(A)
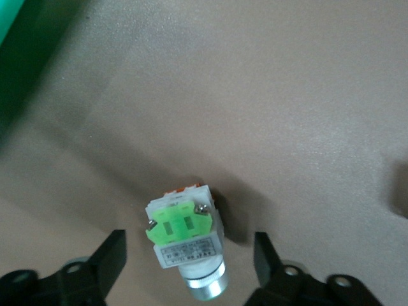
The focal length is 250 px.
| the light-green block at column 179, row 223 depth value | 13.3 cm |
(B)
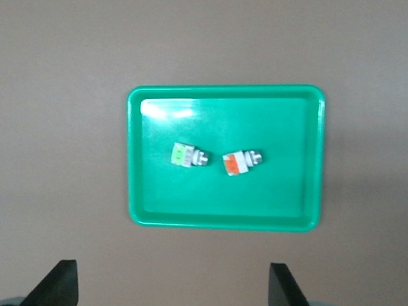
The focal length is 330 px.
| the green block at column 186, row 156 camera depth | 57.0 cm |
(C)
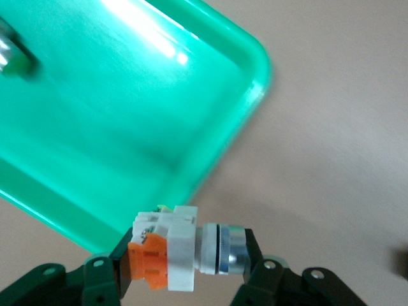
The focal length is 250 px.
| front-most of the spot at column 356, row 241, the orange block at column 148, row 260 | the orange block at column 148, row 260 |
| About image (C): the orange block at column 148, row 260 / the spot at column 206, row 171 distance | 10.9 cm |
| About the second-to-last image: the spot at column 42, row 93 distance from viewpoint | 60.9 cm |
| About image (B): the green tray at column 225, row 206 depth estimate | 60.3 cm |
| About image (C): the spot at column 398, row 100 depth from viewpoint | 21.0 cm |
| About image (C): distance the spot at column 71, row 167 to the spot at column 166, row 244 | 18.3 cm |
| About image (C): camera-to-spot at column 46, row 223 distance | 24.9 cm |
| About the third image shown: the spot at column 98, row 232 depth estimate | 26.3 cm |
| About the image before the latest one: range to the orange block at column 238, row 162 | 56.2 cm |
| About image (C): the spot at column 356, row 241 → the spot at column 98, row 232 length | 26.9 cm |
